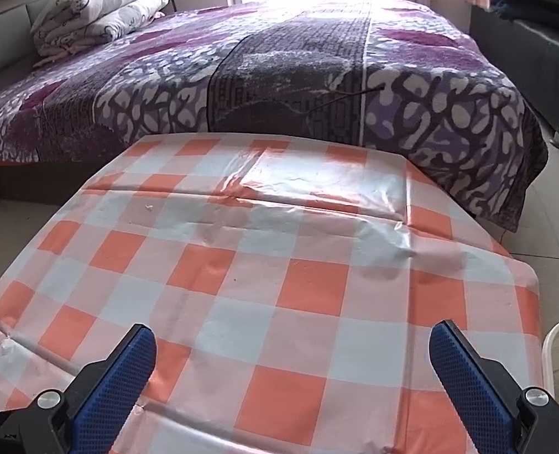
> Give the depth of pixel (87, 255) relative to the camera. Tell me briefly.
The distance between the lens and pixel (87, 255) is 35.8 cm.
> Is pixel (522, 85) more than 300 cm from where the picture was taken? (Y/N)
N
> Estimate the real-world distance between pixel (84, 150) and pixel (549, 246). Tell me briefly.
Straight-line distance, pixel (84, 150) to pixel (549, 246): 111.0 cm.
